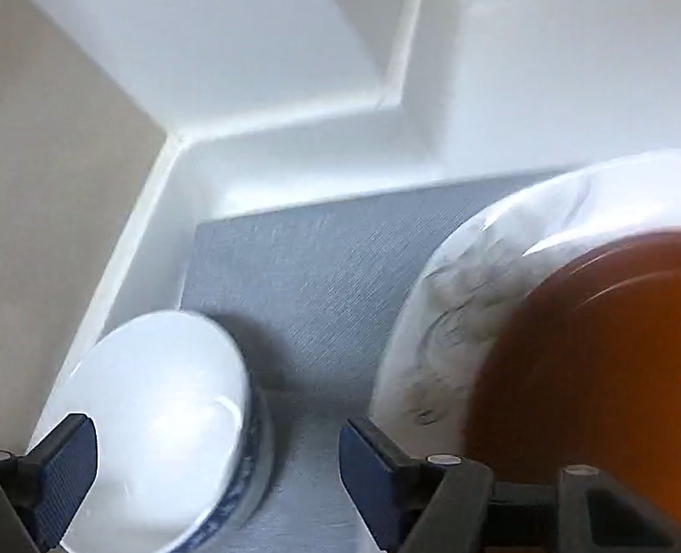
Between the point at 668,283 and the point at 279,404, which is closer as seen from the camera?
the point at 668,283

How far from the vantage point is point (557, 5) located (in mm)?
356

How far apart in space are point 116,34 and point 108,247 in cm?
12.1

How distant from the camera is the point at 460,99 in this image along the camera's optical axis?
35.5 centimetres

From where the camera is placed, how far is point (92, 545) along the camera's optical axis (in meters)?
0.242

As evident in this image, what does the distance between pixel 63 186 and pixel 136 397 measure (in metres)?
0.124

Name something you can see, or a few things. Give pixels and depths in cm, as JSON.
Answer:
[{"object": "white table", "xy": [579, 48], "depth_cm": 33.1}, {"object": "orange plate", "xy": [672, 404], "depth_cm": 20.8}, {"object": "flowered white plate", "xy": [460, 319], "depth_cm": 25.2}]

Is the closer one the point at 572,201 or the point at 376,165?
the point at 572,201

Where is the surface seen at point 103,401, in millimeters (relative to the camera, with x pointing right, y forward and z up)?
(-114, 289, -61)

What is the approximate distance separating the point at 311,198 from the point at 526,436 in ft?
0.615

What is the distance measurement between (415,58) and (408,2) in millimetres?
39

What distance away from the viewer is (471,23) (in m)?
0.383

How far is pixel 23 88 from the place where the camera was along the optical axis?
0.955 ft

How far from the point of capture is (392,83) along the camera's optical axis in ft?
1.034

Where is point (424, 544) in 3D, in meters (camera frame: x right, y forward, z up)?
(0.011, 0.073, -0.033)

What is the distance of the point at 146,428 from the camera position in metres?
0.278

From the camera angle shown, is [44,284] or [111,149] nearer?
[44,284]

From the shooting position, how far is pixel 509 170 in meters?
0.315
